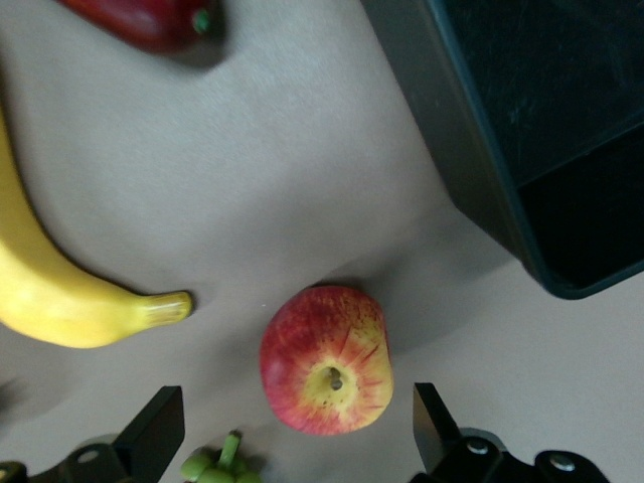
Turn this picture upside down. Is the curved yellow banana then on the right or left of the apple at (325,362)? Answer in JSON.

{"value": "right"}

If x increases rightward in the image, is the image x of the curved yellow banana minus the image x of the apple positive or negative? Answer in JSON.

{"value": "negative"}

